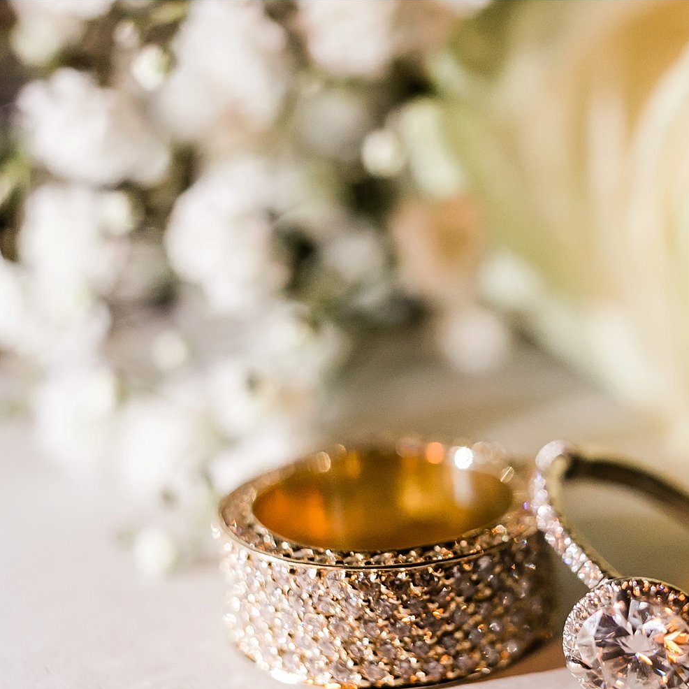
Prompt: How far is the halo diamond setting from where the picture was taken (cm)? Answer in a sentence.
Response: It's roughly 10.0 centimeters from the lens.

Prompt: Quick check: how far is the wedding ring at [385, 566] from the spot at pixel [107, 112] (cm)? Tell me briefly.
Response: roughly 5.0 centimeters

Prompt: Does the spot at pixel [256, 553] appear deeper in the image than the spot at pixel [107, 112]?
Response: No

